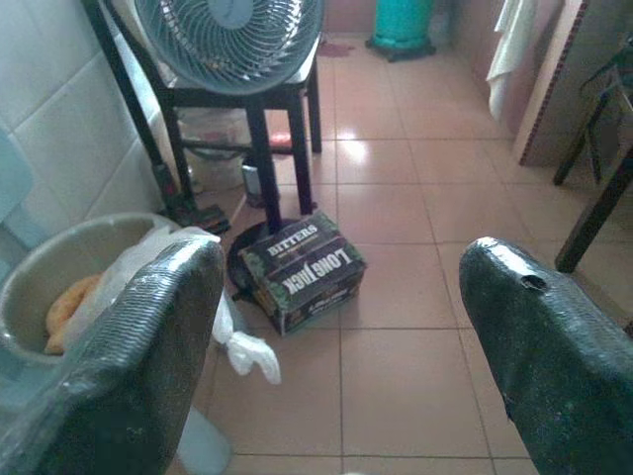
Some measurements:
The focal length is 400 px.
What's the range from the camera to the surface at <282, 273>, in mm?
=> 893
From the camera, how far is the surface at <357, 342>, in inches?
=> 36.6
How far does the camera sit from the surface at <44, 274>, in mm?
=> 658
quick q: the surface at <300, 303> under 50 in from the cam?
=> yes
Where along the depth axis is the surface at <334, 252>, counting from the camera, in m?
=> 0.936
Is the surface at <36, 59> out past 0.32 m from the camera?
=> yes
